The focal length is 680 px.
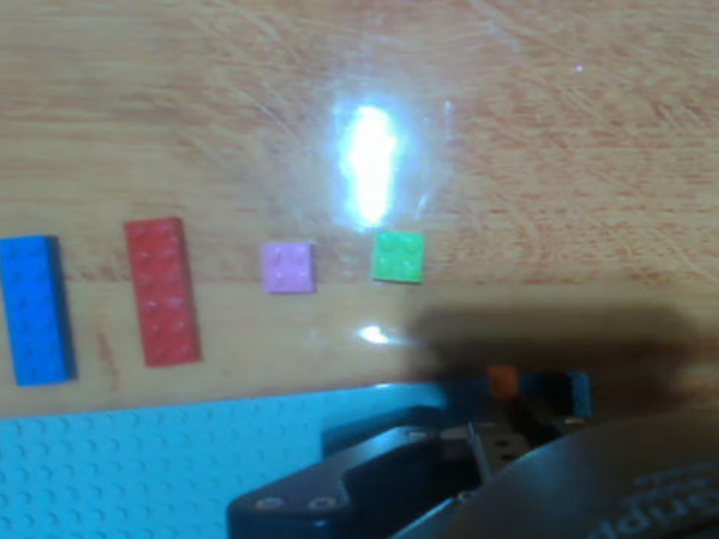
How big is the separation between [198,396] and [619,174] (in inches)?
6.41

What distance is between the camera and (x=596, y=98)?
0.224 m

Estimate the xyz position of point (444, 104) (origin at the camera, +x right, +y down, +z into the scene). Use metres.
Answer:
(0.029, -0.056, 0.227)

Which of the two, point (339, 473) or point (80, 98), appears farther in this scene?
point (80, 98)

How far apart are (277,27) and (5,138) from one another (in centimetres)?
9.9

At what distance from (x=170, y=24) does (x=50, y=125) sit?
0.052m

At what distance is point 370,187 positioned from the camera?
0.230 meters

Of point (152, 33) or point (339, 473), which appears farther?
point (152, 33)

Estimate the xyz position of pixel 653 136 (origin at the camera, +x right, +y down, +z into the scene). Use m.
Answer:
(0.099, -0.045, 0.224)

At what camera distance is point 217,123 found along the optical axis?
0.761 feet

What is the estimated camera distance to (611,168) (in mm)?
226

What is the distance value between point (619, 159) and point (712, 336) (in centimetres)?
6.9

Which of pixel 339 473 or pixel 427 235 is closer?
pixel 339 473

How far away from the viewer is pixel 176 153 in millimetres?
233

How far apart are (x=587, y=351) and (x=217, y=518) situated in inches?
5.52

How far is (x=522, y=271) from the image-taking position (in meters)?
0.229

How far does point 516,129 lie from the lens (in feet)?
0.743

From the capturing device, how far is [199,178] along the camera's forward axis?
23.3 centimetres

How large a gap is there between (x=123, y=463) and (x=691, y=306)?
0.664 feet

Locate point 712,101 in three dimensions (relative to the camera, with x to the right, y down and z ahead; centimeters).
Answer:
(11.9, -5.7, 22.2)

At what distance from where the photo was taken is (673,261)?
0.226 m
